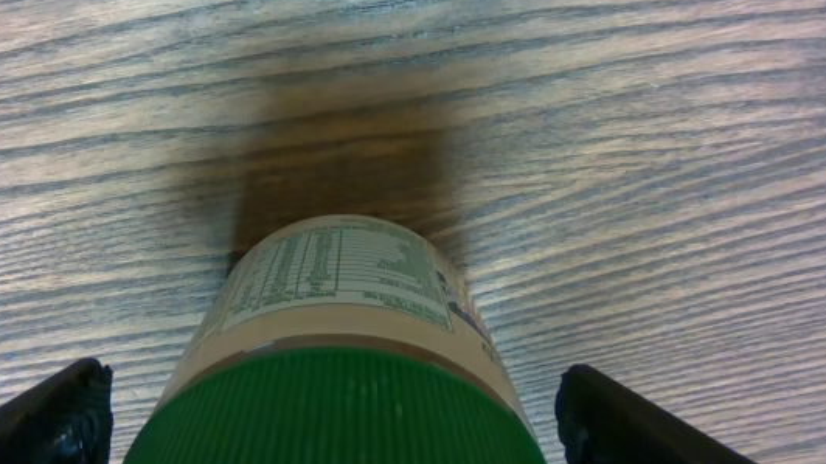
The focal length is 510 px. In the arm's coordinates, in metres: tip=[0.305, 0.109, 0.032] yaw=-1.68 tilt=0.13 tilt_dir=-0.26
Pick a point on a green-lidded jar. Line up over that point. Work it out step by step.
Green-lidded jar: pixel (340, 308)
Spot straight below the gripper: (344, 291)
Offset right in the picture ≈ -0.001 m
Offset up in the picture ≈ 0.022 m (as if seen from straight overhead; perspective puts the point's pixel below the landing spot)
Picture right, in the arm's axes = (cos(yaw), sin(yaw)) = (cos(-1.68), sin(-1.68)) = (-0.109, -0.994)
Picture up, in the arm's axes = (-sin(yaw), cos(yaw)) = (0.994, -0.109)
Move = offset right × picture right + offset up × picture up = -0.001 × (-0.109, -0.994) + 0.022 × (0.994, -0.109) = (0.022, -0.001) m
New position = tip + move = (0.305, 0.109) + (0.022, -0.001) = (0.327, 0.108) m
Length of the move = √(0.022² + (-0.001)²) = 0.022 m
Already lined up (within 0.02 m)? 0.022 ≥ 0.02, so no
